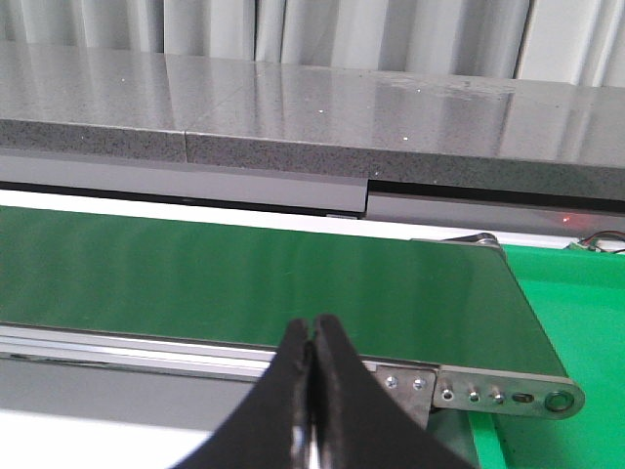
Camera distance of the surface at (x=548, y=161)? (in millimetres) 549
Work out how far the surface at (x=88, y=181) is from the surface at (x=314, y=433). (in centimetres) 60.3
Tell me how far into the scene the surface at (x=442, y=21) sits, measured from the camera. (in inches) 42.4
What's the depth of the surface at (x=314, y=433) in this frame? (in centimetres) 9.5
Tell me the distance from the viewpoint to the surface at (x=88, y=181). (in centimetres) 61.9
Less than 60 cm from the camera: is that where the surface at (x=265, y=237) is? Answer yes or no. yes
